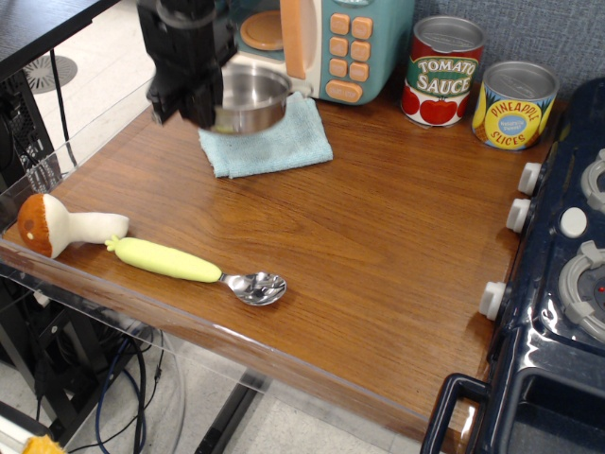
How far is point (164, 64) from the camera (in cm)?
43.0
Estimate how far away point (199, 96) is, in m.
0.442
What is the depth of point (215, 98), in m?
0.474
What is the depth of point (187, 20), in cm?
39.0
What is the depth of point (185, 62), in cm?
42.2
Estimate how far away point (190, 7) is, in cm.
38.1
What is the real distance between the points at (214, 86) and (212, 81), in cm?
0.7
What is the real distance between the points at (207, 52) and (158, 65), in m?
0.038
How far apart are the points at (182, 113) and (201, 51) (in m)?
0.073
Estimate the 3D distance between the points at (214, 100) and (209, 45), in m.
0.060
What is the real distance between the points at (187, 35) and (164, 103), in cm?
6.0
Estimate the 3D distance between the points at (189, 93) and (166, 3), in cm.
7.1
